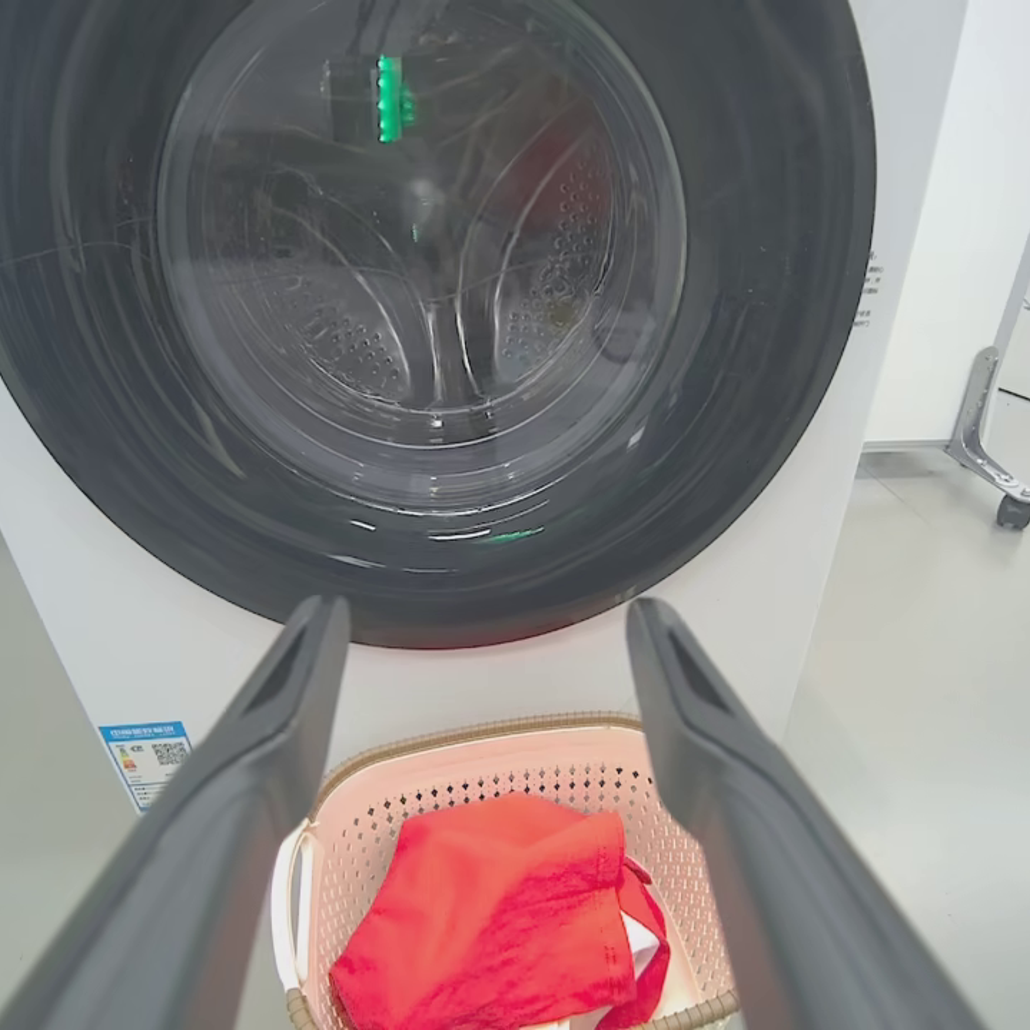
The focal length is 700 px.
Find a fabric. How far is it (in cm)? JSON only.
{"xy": [484, 949], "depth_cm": 39.1}
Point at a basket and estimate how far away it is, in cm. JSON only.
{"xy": [567, 760], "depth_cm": 51.1}
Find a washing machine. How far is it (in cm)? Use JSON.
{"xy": [402, 281], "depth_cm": 41.8}
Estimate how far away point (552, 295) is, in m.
0.426
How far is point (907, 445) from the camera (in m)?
1.115
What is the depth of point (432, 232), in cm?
40.4
